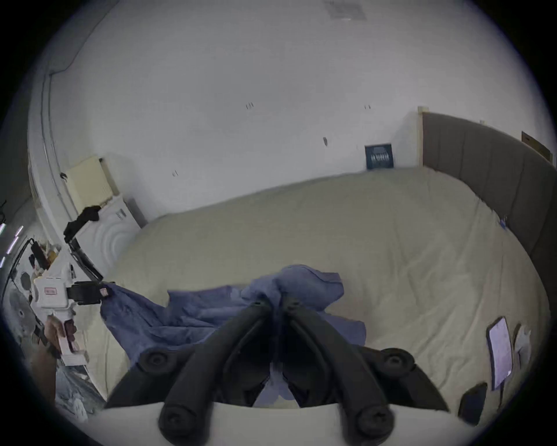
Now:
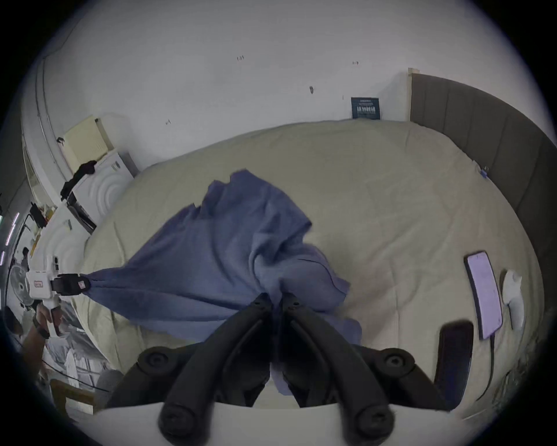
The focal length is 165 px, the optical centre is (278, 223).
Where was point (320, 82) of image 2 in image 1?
[333, 131]
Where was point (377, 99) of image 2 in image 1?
[389, 145]
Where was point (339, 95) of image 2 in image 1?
[353, 145]
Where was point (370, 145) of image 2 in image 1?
[398, 213]
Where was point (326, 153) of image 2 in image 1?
[356, 229]
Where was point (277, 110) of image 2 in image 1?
[291, 164]
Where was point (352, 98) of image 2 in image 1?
[366, 147]
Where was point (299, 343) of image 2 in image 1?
on the gripper
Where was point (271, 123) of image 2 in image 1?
[285, 178]
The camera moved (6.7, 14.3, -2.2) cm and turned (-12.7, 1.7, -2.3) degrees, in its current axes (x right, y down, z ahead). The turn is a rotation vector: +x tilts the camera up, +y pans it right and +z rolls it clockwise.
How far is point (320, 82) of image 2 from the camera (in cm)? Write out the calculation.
Match in image 1: (333, 131)
Lens distortion: too large to triangulate
Estimated depth ≈ 65.8 cm
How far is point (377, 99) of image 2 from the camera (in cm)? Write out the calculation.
Match in image 1: (389, 145)
Lens distortion: too large to triangulate
Estimated depth ≈ 66.1 cm
